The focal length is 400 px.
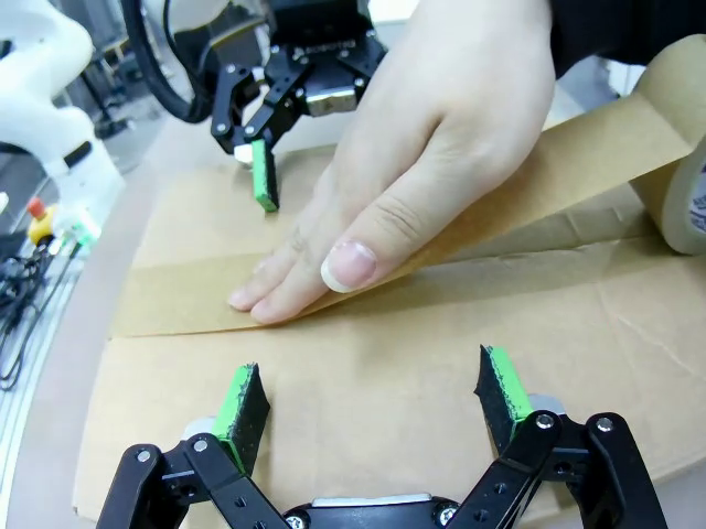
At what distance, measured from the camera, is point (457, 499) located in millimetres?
112

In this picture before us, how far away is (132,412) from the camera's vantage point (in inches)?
5.85

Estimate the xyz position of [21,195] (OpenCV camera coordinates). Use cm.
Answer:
(-263.5, -61.1, 236.5)

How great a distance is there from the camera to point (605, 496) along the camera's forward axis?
69 mm

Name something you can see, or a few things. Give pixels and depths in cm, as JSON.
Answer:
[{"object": "beige tape roll", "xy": [686, 193], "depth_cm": 14.3}]

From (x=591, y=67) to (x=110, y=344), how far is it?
297.3cm

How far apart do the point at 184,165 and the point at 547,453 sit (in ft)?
1.746

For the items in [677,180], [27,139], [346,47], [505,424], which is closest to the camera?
[505,424]

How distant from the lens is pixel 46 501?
217 mm

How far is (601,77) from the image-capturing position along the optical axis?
2024mm

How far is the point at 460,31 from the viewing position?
0.120m

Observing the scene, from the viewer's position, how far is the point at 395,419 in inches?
5.26

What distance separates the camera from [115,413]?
5.88 inches

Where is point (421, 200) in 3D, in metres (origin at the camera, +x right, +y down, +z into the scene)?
(0.022, -0.023, 0.125)

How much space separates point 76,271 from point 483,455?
27.79 inches

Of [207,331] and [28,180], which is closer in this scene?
[207,331]

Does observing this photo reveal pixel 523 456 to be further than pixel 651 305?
No

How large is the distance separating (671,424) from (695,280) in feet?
0.282
